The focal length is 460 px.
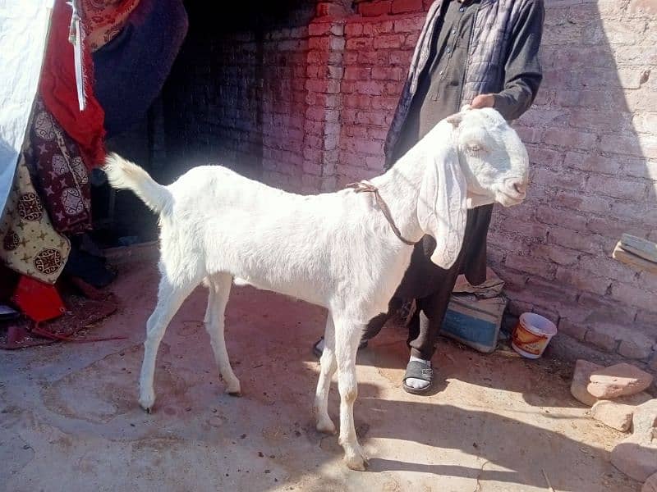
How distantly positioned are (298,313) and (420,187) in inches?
81.8

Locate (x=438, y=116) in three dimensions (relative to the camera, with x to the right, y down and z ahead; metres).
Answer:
(0.62, -0.72, 2.58)

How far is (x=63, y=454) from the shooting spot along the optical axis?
211 centimetres

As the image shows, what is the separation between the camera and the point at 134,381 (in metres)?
2.69

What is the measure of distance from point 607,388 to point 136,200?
216 inches

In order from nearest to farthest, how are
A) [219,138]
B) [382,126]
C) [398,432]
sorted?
[398,432], [382,126], [219,138]

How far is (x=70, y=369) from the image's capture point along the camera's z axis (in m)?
2.75

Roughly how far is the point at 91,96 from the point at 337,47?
2.02 metres

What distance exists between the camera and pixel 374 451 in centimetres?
234

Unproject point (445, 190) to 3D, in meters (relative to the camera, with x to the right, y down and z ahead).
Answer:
(0.44, -0.21, 1.73)

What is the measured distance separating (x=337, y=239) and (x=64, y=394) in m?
1.77

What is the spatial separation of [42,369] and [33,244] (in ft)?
2.86

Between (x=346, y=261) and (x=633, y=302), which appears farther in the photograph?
(x=633, y=302)

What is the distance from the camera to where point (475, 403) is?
9.19 feet

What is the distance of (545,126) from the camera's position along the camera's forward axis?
311 centimetres

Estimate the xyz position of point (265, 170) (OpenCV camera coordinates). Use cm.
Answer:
(-69, -84, 509)

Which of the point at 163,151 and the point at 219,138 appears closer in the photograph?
the point at 219,138

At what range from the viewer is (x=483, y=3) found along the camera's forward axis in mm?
2361

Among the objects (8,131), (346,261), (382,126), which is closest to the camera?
(346,261)

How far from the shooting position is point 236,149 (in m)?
5.73

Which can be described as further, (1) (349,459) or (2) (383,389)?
(2) (383,389)

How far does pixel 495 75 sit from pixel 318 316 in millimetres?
2185

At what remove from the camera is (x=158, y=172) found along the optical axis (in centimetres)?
709
